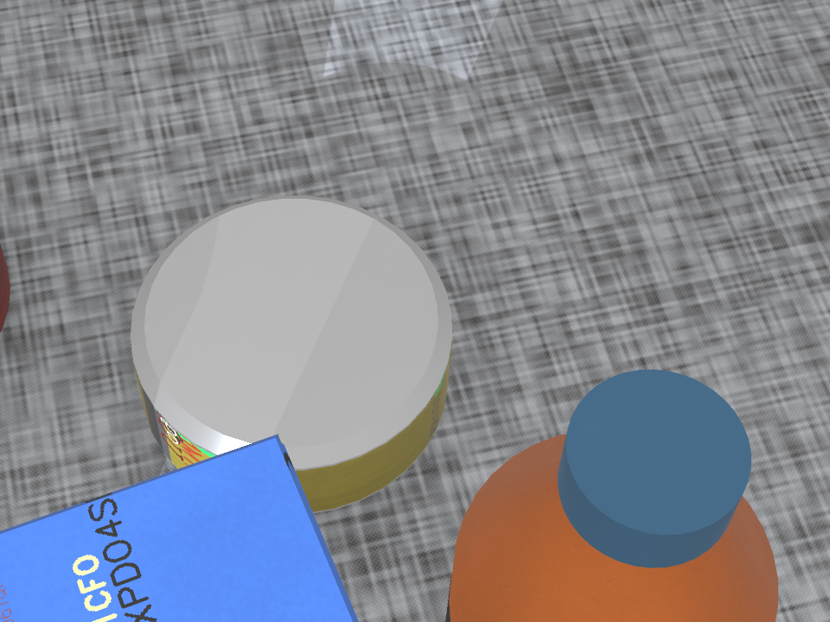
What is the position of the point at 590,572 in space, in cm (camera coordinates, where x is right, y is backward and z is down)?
(3.0, -27.5, 4.4)

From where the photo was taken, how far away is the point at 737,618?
28.8 cm

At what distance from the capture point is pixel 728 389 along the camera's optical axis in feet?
1.516

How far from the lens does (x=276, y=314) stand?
429mm

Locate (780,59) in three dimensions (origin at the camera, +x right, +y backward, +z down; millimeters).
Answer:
(118, -528, -81)

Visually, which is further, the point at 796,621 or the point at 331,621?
the point at 796,621

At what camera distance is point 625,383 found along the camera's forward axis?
0.270 m

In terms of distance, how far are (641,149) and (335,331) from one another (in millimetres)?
133

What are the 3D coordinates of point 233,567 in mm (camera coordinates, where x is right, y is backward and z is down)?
(-22, -202, 32)

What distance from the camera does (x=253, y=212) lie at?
0.446 m

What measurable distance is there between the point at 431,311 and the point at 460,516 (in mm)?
56

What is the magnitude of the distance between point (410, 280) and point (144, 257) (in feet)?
0.293

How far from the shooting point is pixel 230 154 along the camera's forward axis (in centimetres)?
50.1

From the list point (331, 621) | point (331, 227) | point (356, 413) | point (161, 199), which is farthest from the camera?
point (161, 199)

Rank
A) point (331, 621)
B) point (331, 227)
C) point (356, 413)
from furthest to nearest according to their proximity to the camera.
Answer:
point (331, 227)
point (356, 413)
point (331, 621)

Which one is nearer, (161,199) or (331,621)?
(331,621)

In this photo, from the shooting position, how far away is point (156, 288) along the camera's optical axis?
17.02 inches

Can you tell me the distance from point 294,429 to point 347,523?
3.9cm

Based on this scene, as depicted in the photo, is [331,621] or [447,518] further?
[447,518]

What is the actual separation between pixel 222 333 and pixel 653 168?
154mm

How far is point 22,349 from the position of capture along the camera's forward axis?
0.461 metres

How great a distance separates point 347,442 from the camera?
41.1 cm
